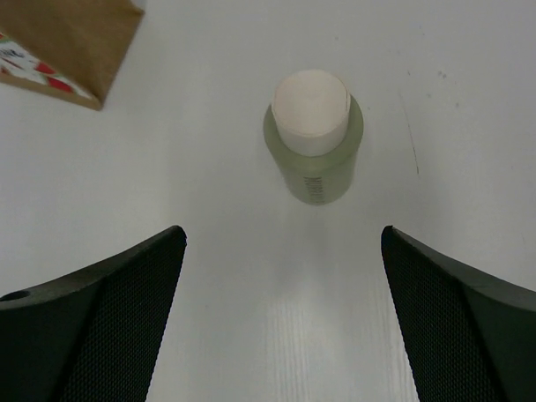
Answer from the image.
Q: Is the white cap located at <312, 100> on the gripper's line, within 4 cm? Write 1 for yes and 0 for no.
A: 1
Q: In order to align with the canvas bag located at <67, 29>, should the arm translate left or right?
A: Left.
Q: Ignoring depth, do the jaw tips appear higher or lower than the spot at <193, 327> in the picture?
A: Higher.
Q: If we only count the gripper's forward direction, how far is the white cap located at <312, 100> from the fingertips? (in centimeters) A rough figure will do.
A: 9 cm.
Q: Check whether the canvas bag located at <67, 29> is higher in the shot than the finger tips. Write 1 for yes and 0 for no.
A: 1.
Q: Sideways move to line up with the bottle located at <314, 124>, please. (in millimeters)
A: 17 mm right.
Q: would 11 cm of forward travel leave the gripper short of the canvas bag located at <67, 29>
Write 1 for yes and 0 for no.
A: 1
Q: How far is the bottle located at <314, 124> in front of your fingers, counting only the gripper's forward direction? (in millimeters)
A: 74 mm.
